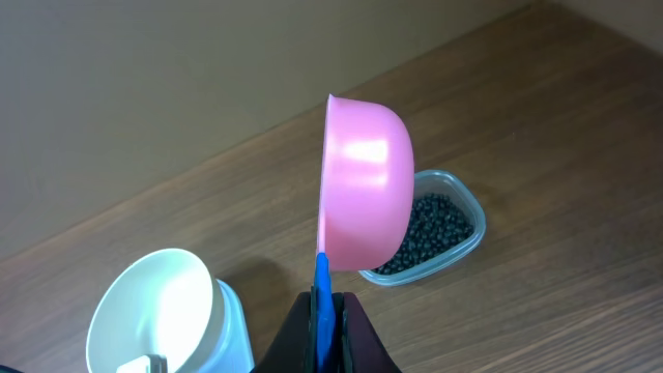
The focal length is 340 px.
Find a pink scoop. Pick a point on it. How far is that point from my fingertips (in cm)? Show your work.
Where the fingertips would meet: at (327, 309), depth: about 9.5 cm
Pink scoop: at (363, 187), depth: about 10.7 cm
Forward = object depth - fingertip depth = 10.7 - 9.5 = 1.2 cm
Right of the fingertips: about 1.1 cm
Down from the fingertips: about -3.4 cm
Distance = sqrt(forward^2 + right^2 + down^2) = sqrt(1.2^2 + 1.1^2 + (-3.4)^2) = 3.8 cm
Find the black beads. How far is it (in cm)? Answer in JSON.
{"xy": [435, 233], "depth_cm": 40.7}
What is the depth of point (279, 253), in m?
0.511
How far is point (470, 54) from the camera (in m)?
0.635
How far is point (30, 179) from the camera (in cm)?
56.9
